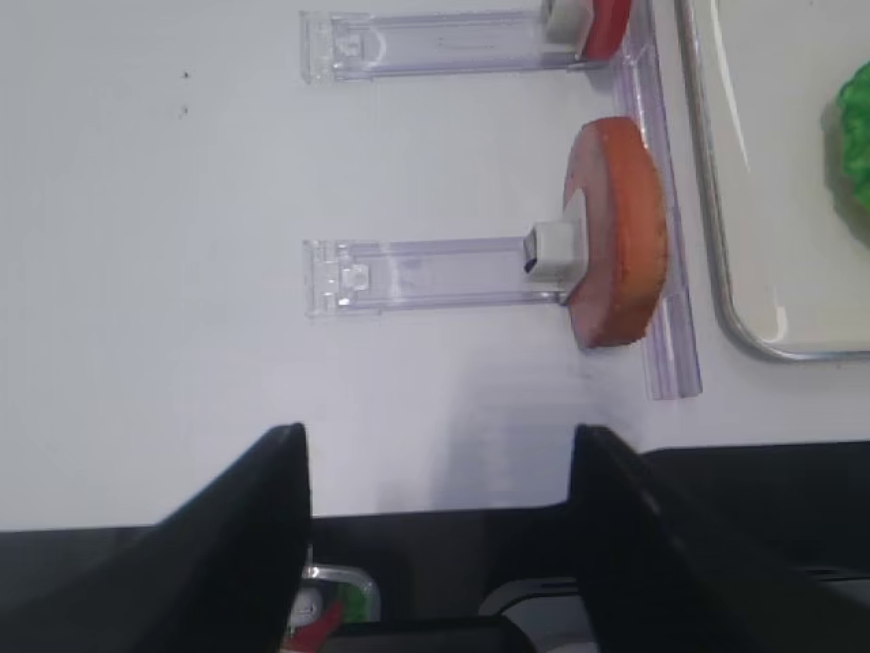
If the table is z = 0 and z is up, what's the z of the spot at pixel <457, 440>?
0.000 m

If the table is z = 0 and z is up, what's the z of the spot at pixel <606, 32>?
0.044 m

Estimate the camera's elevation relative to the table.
0.318 m

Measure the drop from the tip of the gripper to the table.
0.194 m

